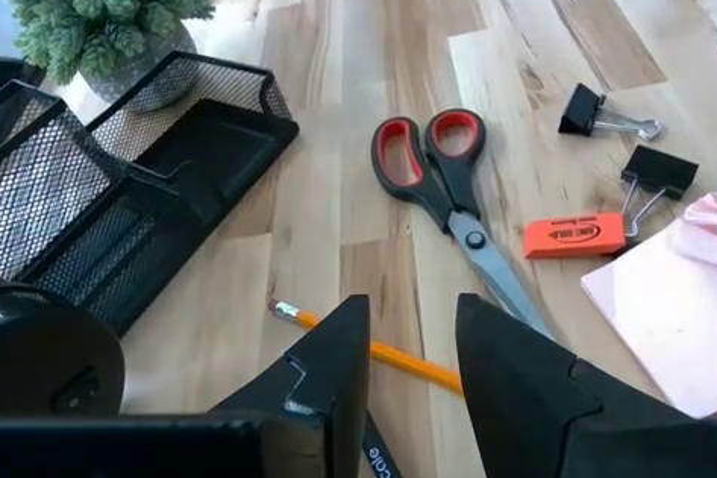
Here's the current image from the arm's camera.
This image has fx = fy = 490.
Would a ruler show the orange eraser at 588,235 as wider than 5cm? nope
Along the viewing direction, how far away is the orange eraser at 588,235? I'd say 24.7cm.
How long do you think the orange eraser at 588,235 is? It comes to about 4.7cm.
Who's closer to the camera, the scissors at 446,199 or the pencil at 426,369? The pencil is closer to the camera.
